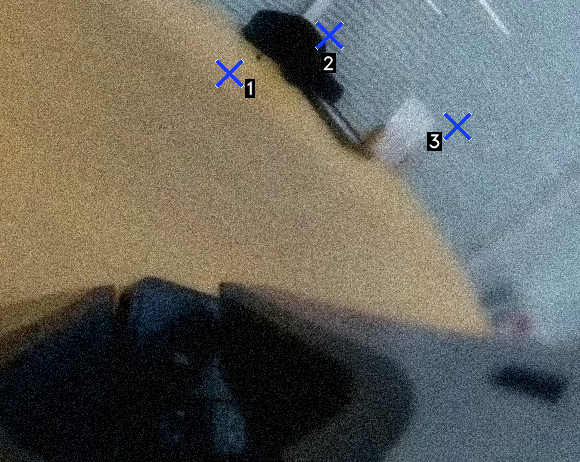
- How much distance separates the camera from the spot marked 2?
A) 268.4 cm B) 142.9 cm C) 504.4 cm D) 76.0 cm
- D
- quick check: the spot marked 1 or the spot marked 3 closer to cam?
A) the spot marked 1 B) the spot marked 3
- A
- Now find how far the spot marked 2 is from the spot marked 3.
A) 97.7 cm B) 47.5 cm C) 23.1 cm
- B
